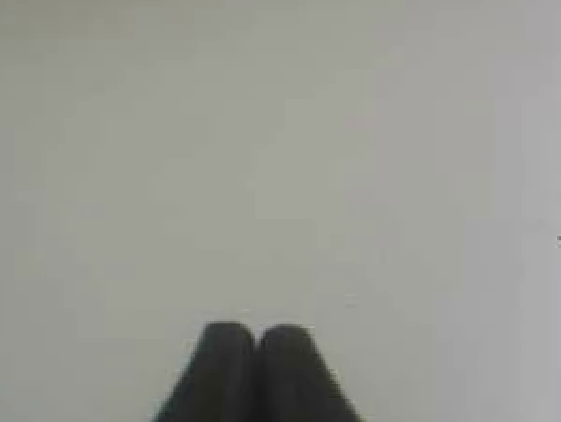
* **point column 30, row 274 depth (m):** 0.376
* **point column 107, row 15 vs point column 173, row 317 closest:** point column 173, row 317
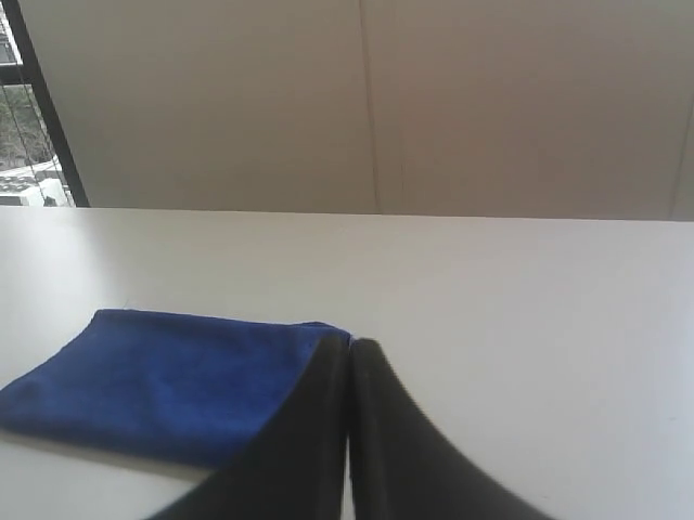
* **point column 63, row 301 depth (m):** 0.676
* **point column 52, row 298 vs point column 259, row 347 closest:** point column 259, row 347
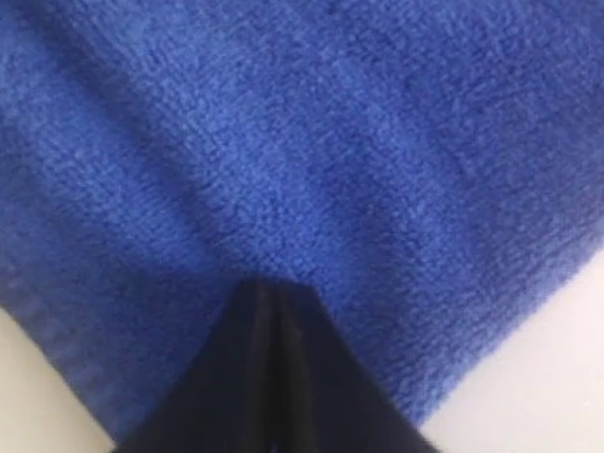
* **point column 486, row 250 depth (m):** 0.124
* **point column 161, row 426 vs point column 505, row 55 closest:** point column 161, row 426
